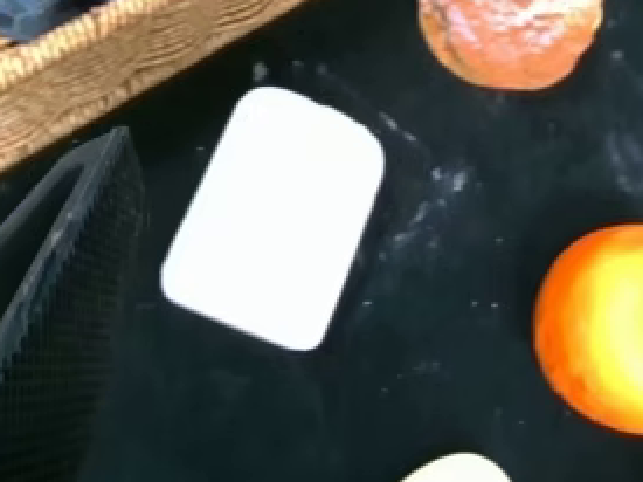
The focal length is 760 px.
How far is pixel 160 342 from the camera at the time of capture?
271mm

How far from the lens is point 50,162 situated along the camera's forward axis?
277mm

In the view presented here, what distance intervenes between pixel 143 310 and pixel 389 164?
108 mm

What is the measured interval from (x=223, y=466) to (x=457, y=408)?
0.285 ft

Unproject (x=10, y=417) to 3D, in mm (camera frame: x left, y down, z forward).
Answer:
(32, 18, 80)

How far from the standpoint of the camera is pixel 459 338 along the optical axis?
0.291 meters

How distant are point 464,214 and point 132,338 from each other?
13.4 centimetres

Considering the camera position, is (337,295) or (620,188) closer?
(337,295)

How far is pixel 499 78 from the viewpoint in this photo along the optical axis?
30.0cm

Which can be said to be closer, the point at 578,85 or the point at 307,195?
the point at 307,195

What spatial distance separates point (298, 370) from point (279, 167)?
0.073m

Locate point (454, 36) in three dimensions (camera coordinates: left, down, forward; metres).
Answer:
(-0.053, -0.081, 0.289)

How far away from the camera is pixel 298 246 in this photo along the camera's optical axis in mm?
265

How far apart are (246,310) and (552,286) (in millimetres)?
111

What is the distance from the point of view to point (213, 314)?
0.258m

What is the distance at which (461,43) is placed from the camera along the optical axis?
28.8 centimetres

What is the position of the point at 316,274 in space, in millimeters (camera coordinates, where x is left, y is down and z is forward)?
(1, 11, 266)

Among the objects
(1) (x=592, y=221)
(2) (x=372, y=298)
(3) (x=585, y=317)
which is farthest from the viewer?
(1) (x=592, y=221)

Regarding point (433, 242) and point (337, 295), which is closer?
point (337, 295)

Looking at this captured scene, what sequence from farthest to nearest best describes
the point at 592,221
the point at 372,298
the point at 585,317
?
the point at 592,221 → the point at 372,298 → the point at 585,317

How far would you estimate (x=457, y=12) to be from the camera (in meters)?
0.282

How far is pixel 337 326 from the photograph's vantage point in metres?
0.284

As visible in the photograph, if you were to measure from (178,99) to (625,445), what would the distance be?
21.8cm
